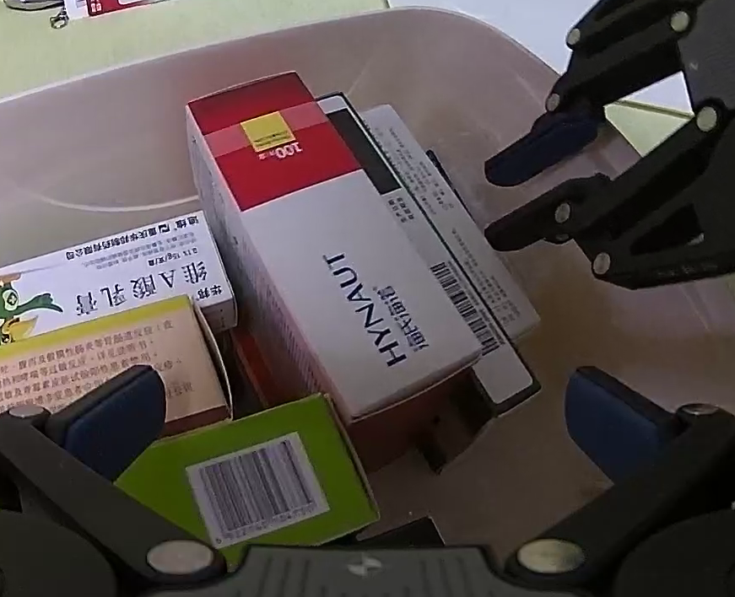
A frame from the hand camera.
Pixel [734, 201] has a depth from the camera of 145 mm.
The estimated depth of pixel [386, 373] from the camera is 176 mm.
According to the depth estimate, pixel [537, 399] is 288 mm from the camera.
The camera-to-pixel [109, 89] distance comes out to 208 mm.
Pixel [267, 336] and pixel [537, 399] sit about 142 mm from each other.
